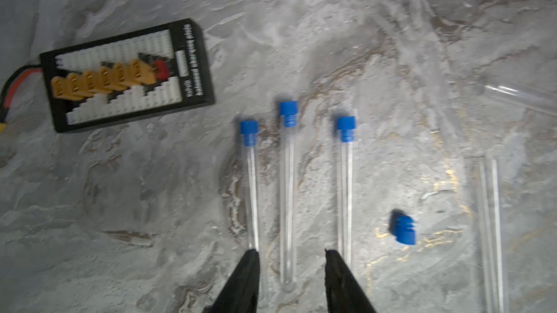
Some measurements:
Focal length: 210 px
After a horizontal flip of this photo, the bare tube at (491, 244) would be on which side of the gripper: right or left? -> left
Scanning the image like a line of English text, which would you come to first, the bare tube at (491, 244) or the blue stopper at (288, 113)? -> the blue stopper
